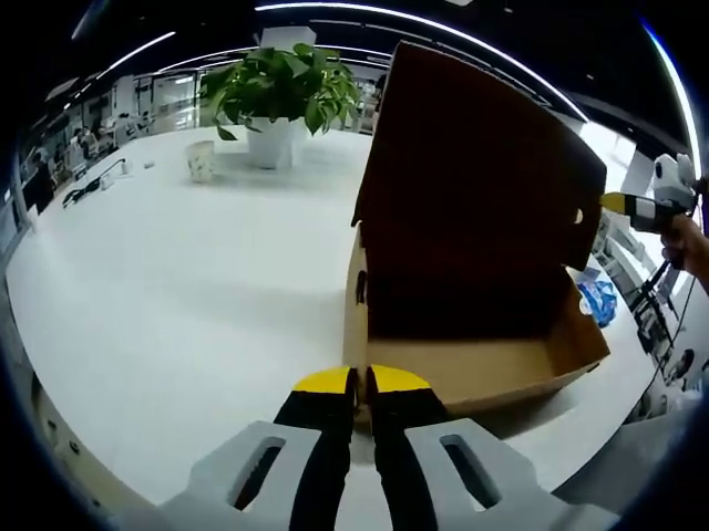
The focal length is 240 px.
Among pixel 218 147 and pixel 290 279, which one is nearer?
pixel 290 279

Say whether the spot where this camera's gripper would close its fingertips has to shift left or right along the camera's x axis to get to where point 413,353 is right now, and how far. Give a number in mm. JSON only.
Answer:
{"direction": "right", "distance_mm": 50}

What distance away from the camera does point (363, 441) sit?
146mm

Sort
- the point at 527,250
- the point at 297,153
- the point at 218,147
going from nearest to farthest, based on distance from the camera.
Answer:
the point at 527,250
the point at 297,153
the point at 218,147

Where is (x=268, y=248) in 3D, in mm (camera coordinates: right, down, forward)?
(-123, -19, 289)

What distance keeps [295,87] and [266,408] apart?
1.572 feet

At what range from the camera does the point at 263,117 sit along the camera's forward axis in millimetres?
364

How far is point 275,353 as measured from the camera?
19.1 cm

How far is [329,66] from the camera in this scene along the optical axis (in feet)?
1.24

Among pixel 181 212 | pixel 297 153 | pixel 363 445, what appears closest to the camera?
pixel 363 445

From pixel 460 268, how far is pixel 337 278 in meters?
0.14

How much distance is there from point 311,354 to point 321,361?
0.01 m

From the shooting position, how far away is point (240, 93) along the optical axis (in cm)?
30.5

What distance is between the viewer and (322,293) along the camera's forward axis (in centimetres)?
25.3

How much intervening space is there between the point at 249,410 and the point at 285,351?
67 mm

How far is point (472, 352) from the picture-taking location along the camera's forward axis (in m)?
0.21

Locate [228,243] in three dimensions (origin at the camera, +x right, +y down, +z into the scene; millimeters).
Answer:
(-182, -26, 280)

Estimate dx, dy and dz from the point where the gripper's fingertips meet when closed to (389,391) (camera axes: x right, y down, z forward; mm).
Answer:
(13, 1, -40)

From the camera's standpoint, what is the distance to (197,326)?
18.7 cm

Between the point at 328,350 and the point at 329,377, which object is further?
the point at 328,350

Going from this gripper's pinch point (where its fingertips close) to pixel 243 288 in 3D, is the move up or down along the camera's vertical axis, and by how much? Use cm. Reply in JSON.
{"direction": "up", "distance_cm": 2.3}

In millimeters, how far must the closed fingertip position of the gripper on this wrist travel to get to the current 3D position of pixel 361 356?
14

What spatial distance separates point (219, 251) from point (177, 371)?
16.6 centimetres

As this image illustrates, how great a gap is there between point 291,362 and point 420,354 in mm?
118

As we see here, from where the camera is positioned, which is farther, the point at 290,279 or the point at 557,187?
the point at 290,279

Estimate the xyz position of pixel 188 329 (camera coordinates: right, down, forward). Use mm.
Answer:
(-176, 67, 181)

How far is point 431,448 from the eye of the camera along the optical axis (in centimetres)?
4.8
